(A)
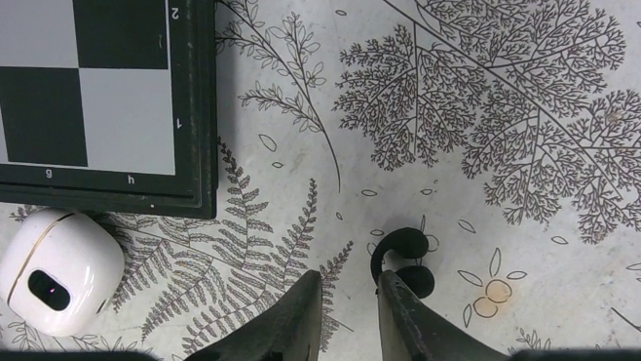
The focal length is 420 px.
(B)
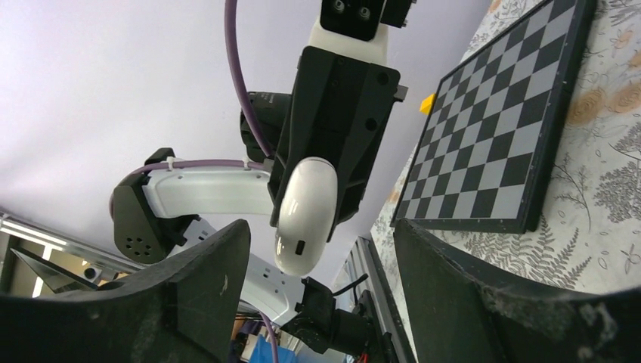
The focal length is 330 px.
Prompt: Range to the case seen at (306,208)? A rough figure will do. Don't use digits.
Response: fourteen centimetres

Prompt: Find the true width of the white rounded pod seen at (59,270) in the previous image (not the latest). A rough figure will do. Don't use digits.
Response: four centimetres

